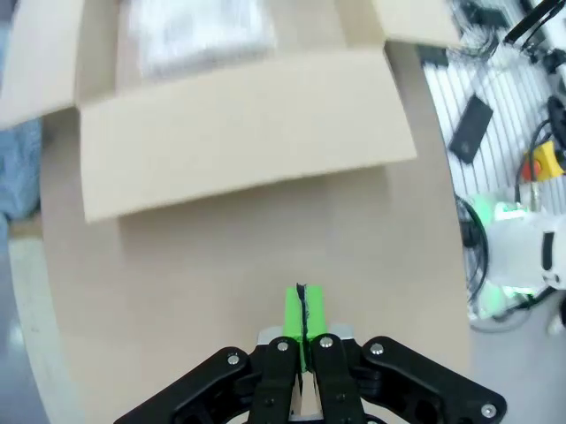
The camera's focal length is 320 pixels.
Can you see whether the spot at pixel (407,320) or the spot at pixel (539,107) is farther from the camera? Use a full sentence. Comparing the spot at pixel (539,107) and the spot at pixel (407,320), the more distant object is the spot at pixel (539,107).
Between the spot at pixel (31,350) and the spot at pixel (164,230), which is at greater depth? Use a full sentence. Ranking the spot at pixel (31,350) and the spot at pixel (164,230) by depth, the farther comes out as the spot at pixel (31,350).
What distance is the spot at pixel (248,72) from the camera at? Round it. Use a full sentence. The distance between the camera and the spot at pixel (248,72) comes out to 30 cm.
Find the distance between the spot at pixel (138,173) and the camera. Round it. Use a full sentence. The distance from the camera to the spot at pixel (138,173) is 28 cm.
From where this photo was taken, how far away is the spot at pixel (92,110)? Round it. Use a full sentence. Looking through the camera, the spot at pixel (92,110) is about 29 cm away.
